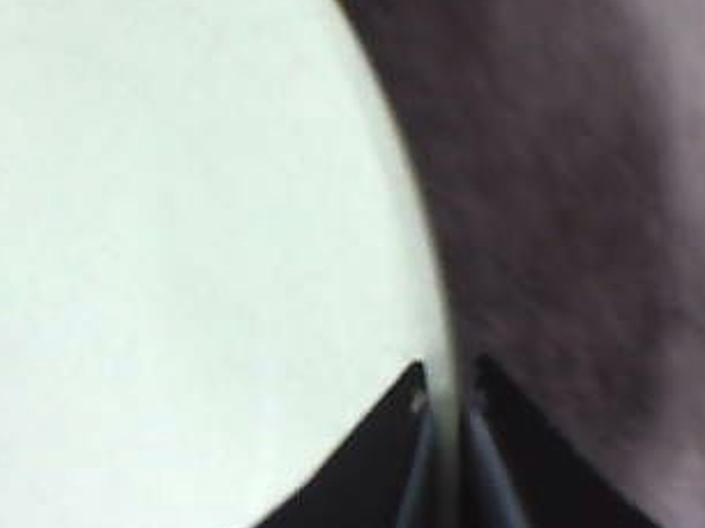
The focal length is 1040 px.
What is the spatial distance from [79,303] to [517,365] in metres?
0.07

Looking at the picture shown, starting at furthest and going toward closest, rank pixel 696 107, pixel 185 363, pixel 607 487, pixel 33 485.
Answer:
pixel 33 485, pixel 185 363, pixel 696 107, pixel 607 487

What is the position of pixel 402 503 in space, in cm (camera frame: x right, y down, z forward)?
(0.5, 2.2, 9.5)

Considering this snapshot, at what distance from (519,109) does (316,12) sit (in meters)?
0.04

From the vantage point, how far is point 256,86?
155 millimetres

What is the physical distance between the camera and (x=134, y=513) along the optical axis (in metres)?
0.18

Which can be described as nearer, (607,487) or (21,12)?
(607,487)

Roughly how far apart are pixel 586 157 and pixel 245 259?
5.4 centimetres

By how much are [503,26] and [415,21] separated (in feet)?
0.05

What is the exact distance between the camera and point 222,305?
0.533ft

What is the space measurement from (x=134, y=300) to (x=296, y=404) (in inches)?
1.36

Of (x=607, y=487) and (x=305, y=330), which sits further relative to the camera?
(x=305, y=330)

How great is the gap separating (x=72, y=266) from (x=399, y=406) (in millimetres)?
82

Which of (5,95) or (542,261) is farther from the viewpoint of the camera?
(5,95)

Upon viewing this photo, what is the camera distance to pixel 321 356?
0.15 m

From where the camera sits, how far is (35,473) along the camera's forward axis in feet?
0.62

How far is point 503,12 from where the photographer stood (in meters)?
0.16

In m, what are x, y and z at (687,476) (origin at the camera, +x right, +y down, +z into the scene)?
(0.047, 0.030, 0.146)

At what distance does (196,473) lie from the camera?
168 mm

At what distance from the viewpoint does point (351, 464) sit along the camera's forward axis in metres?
0.10

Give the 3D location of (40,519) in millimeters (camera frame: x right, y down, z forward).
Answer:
(-53, 43, 188)

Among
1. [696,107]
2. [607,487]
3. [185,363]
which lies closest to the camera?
[607,487]

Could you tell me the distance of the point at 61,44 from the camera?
173 mm
